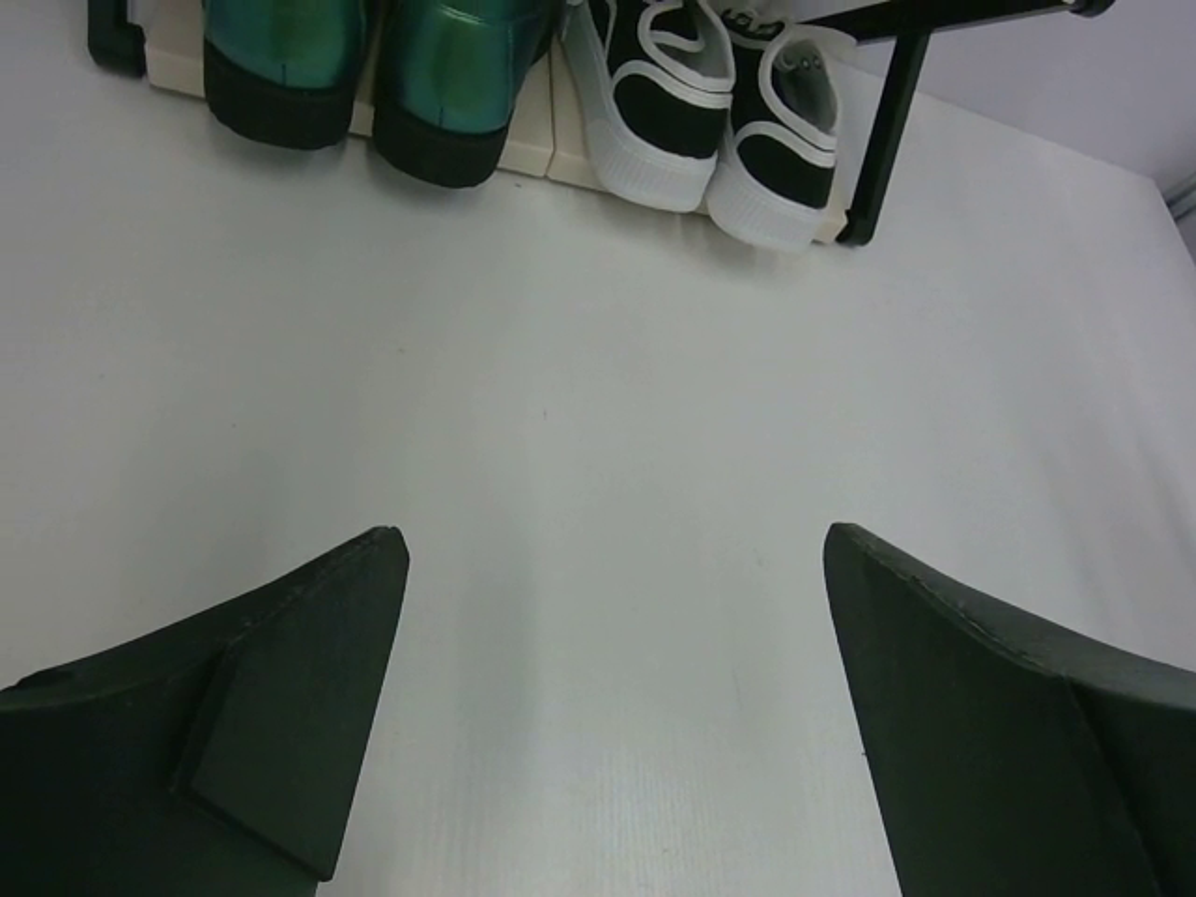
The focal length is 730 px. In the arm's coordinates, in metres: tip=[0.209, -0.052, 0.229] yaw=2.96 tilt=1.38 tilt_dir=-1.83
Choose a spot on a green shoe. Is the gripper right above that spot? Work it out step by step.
Green shoe: at (281, 56)
Going straight down, the gripper lands at: (439, 705)
Offset right in the image ≈ -0.122 m
Offset up in the image ≈ 0.276 m
Image right, in the arm's axes = (cos(yaw), sin(yaw)) = (cos(2.96), sin(2.96)) = (-0.984, 0.181)
Image up, in the arm's axes = (-sin(yaw), cos(yaw)) = (-0.181, -0.984)
Move = offset right · image right + offset up · image up = -0.122 · (-0.984, 0.181) + 0.276 · (-0.181, -0.984) = (0.070, -0.294) m
Target = tip + move = (0.209, -0.052) + (0.070, -0.294) = (0.279, -0.346) m
Length of the move = √(0.070² + (-0.294)²) = 0.302 m
Lined up (within 0.02 m)? 0.302 ≥ 0.02, so no
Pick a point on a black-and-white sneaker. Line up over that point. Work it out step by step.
Black-and-white sneaker: at (654, 66)
Going straight down, the gripper lands at: (439, 705)
Offset right in the image ≈ 0.064 m
Offset up in the image ≈ 0.331 m
Image right, in the arm's axes = (cos(yaw), sin(yaw)) = (cos(2.96), sin(2.96)) = (-0.984, 0.181)
Image up, in the arm's axes = (-sin(yaw), cos(yaw)) = (-0.181, -0.984)
Move = offset right · image right + offset up · image up = 0.064 · (-0.984, 0.181) + 0.331 · (-0.181, -0.984) = (-0.123, -0.314) m
Target = tip + move = (0.209, -0.052) + (-0.123, -0.314) = (0.086, -0.366) m
Length of the move = √((-0.123)² + (-0.314)²) = 0.337 m
Lined up before the move (within 0.02 m)? 0.337 ≥ 0.02, so no
